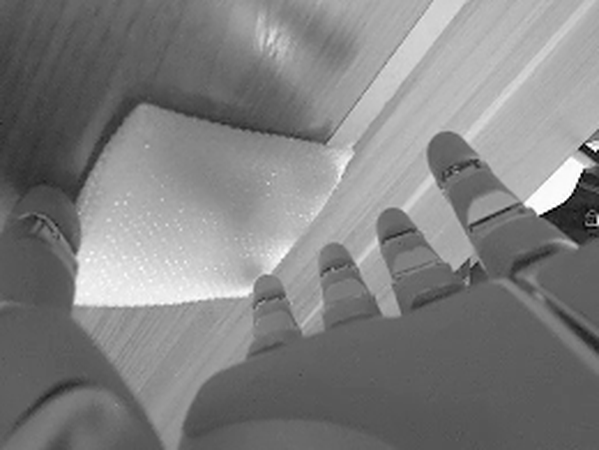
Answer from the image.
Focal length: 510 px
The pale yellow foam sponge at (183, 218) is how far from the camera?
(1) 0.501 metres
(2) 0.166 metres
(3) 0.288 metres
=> (2) 0.166 metres
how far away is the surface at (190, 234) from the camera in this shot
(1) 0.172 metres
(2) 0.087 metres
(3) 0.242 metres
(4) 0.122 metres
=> (1) 0.172 metres
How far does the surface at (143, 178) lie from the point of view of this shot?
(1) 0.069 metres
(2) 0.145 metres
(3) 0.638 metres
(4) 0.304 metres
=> (2) 0.145 metres
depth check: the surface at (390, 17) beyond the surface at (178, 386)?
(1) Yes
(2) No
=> (2) No
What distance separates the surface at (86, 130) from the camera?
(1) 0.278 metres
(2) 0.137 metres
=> (2) 0.137 metres
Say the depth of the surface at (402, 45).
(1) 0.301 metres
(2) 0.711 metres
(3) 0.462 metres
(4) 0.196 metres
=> (4) 0.196 metres
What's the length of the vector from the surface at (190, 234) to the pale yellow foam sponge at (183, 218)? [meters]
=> 0.008 metres.
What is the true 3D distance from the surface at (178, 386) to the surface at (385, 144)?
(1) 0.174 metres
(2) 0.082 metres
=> (1) 0.174 metres
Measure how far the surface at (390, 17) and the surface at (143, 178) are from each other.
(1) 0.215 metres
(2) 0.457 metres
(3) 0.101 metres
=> (3) 0.101 metres
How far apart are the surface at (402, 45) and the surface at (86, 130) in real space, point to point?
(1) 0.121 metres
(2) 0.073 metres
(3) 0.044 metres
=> (1) 0.121 metres
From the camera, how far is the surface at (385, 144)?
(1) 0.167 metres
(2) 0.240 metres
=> (2) 0.240 metres
